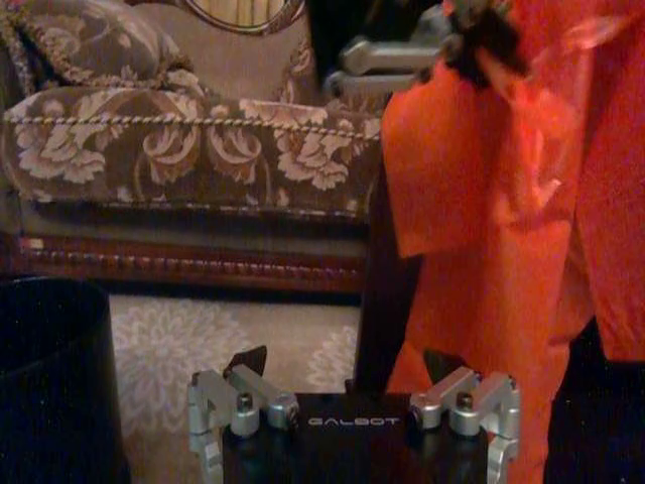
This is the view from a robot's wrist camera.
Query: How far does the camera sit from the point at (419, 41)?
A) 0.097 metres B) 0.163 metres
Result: B)
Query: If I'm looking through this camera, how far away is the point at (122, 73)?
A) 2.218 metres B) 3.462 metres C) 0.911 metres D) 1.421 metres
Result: C)
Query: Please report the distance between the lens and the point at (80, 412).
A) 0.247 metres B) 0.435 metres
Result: B)
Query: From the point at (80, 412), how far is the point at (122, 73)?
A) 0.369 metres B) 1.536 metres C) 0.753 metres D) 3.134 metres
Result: C)
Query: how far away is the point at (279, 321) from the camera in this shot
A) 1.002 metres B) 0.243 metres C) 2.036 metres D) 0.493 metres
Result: A)
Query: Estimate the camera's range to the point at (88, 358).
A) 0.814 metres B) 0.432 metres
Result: B)
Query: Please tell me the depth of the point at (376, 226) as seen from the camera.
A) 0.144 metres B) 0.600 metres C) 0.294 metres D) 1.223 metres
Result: B)
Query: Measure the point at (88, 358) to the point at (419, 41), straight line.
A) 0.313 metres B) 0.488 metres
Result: B)
